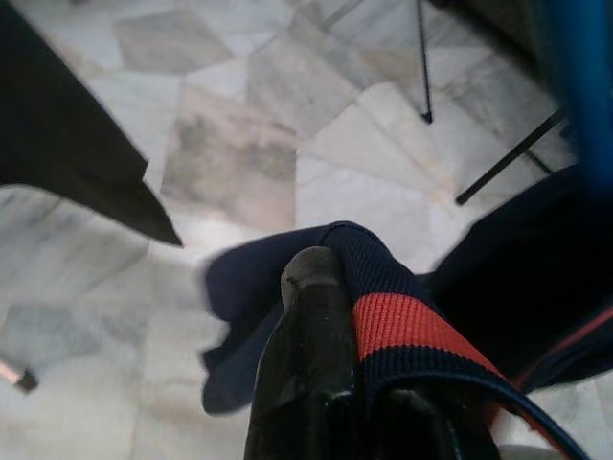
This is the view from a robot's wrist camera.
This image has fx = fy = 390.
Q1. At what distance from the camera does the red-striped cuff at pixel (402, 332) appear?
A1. 5.9 cm.

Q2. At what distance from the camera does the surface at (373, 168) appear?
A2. 101.5 cm.

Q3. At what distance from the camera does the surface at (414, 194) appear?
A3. 100.1 cm.

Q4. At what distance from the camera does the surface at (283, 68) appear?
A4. 111.7 cm.

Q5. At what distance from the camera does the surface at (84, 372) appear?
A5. 73.9 cm.

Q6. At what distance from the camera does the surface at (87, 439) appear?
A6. 69.4 cm.

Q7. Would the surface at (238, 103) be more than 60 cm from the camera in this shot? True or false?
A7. True.

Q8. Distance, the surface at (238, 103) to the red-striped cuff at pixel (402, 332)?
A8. 106.7 cm.

